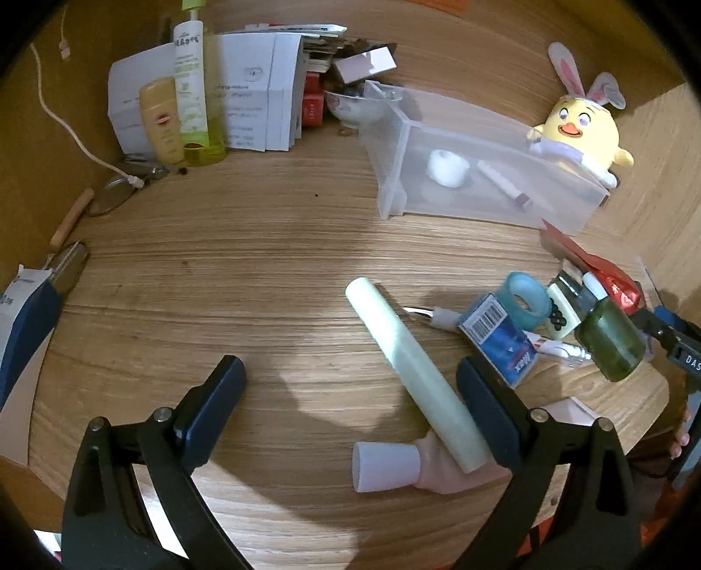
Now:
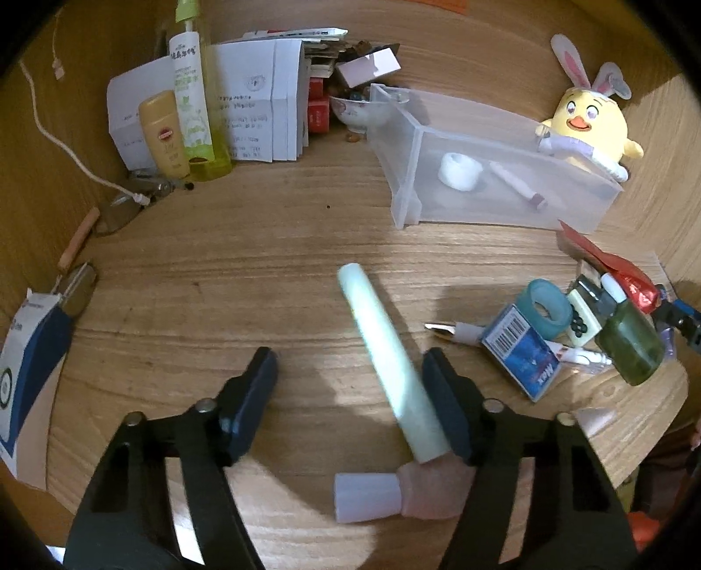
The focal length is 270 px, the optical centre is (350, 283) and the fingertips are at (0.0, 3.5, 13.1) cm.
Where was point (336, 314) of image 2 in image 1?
[317, 294]
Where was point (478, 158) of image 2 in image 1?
[466, 157]
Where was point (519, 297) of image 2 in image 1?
[499, 289]
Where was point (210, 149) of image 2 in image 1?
[206, 136]
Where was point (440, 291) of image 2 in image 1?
[420, 278]
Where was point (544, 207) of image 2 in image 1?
[529, 206]
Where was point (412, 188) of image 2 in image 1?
[398, 181]
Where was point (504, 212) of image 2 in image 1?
[488, 209]
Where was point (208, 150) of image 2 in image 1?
[203, 137]
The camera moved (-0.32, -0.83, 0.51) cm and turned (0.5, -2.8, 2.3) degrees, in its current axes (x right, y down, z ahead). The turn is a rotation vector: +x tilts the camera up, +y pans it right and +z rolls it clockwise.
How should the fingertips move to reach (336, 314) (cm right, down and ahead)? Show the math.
Same point in image 1: (317, 294)
Lens distortion: small
With the camera's turn undone = (317, 294) rotated by (-0.5, 2.8, -2.3) degrees = (331, 297)
Disparity in y = 297 - 314 = -17 px
Pixels from centre = 297 - 283 = 14 px
Depth = (focal length × move down - pixels from centre × move ahead) / disparity = (270 × (-0.83) - 14 × 0.51) / (-17) = (-224.1 - 7.14) / (-17) = -231.24 / (-17) = 13.6 cm
Right of the camera = (x - centre x) × depth / focal length = (336 - 350) × 13.6 / 270 = -0.7 cm
Down from the camera = (y - centre y) × depth / focal length = (314 - 283) × 13.6 / 270 = 1.6 cm
Offset = (right, down, depth) - fingertips = (-0.7, 1.6, 13.6) - (0.0, 3.5, 13.1) = (-0.7, -1.9, 0.5) cm
Would closing now pinch that exact spot? maybe
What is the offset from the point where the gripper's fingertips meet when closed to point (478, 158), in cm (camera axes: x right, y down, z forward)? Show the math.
Same point in image 1: (466, 157)
Lens distortion: too large to triangulate
Depth ≈ 15.0 cm
Right of the camera ≈ 8.5 cm
Down from the camera ≈ -8.3 cm
Offset = (right, down, depth) - fingertips = (8.5, -8.3, 15.0) - (0.0, 3.5, 13.1) = (8.5, -11.8, 1.9) cm
Would closing now pinch that exact spot? no
